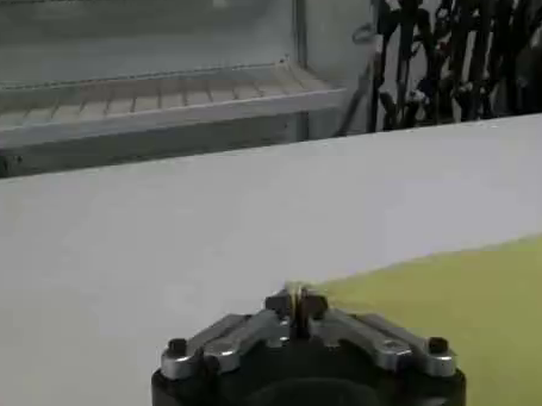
The distance between the lens and the counter near (68,270) is twenty-six centimetres.
The t-shirt near (510,329) appears at a camera distance of twenty-one centimetres.
Weighing point (25,47) against point (458,200) for camera distance, the nearer is point (458,200).
